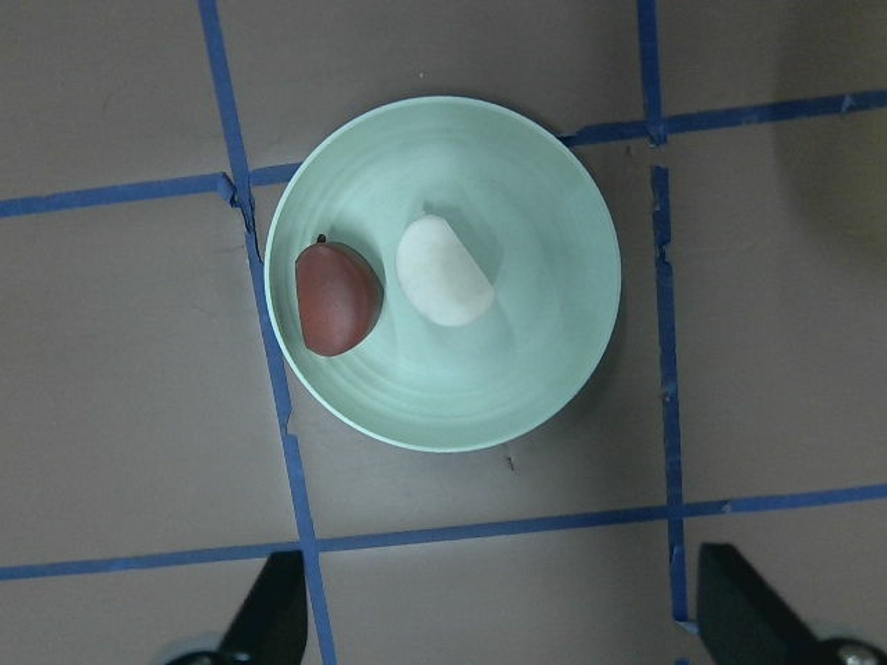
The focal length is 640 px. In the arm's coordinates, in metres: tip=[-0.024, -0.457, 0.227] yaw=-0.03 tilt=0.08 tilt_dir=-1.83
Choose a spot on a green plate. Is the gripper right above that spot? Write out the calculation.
Green plate: at (423, 387)
Spot straight below the gripper: (476, 355)
Error right in the picture ≈ -0.033 m
Error up in the picture ≈ -0.019 m
Picture right, in the arm's axes = (cos(yaw), sin(yaw)) = (cos(-0.03), sin(-0.03)) = (1.000, -0.030)
Picture up, in the arm's axes = (-sin(yaw), cos(yaw)) = (0.030, 1.000)
Move = error right × picture right + error up × picture up = -0.033 × (1.000, -0.030) + (-0.019) × (0.030, 1.000) = (-0.034, -0.018) m
New position = tip + move = (-0.024, -0.457) + (-0.034, -0.018) = (-0.058, -0.475) m
Length of the move = √((-0.034)² + (-0.018)²) = 0.038 m
Lined up (within 0.02 m)? 0.038 ≥ 0.02, so no
